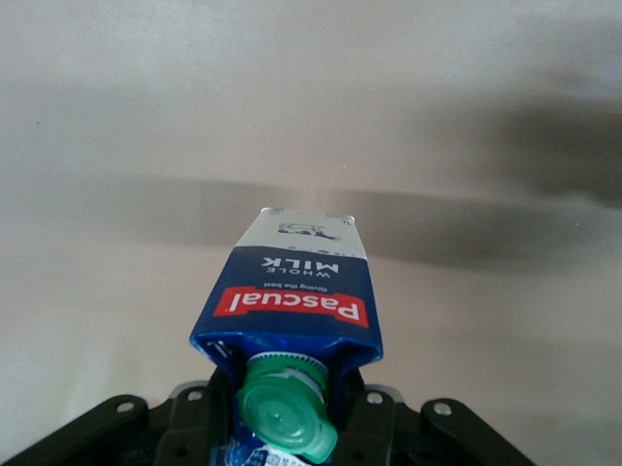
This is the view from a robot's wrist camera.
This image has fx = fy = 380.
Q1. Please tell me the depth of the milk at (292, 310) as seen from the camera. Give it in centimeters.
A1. 13.0 cm

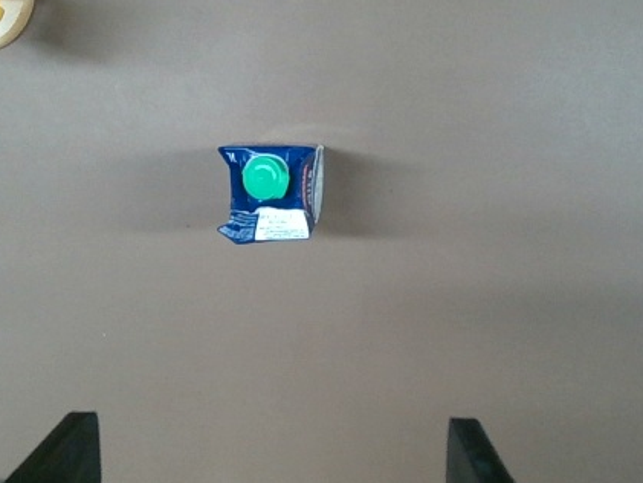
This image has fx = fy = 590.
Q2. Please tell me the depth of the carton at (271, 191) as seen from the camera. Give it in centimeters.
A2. 42.3 cm

